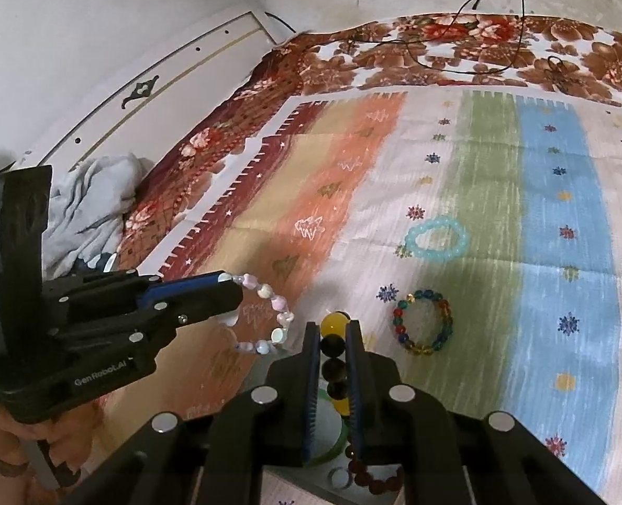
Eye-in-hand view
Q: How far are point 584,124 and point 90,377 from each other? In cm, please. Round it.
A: 67 cm
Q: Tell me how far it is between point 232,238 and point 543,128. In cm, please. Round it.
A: 53 cm
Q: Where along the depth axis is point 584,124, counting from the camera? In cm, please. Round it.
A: 37 cm
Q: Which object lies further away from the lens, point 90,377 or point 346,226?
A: point 346,226
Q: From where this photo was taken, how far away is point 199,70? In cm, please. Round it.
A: 88 cm
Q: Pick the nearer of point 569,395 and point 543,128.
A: point 569,395
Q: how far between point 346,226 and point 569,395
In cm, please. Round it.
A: 32 cm
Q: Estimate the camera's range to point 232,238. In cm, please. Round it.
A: 47 cm
